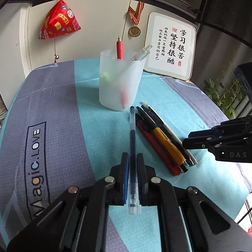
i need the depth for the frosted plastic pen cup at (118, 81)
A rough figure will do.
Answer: 0.17m.
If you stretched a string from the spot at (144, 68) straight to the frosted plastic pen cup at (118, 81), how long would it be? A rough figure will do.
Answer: 0.23m.
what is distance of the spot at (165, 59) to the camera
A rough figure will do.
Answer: 0.34m.
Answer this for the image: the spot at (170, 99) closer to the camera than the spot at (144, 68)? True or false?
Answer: True.
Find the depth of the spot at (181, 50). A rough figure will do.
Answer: 0.33m.
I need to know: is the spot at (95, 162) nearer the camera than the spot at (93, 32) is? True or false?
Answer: True.
